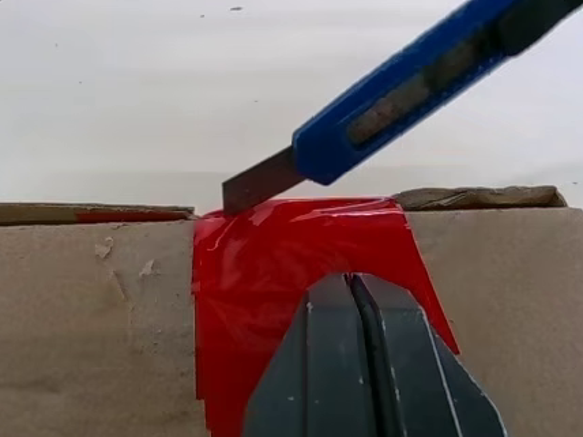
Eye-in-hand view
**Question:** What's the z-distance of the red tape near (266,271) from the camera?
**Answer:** roughly 10.7 centimetres

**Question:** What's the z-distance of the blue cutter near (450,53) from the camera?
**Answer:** roughly 10.5 centimetres

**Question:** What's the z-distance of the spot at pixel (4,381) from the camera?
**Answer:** roughly 9.3 centimetres

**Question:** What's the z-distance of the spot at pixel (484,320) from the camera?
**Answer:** roughly 10.4 centimetres

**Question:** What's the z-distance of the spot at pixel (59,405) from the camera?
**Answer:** roughly 9.1 centimetres

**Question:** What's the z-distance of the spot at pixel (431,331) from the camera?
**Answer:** roughly 6.9 centimetres

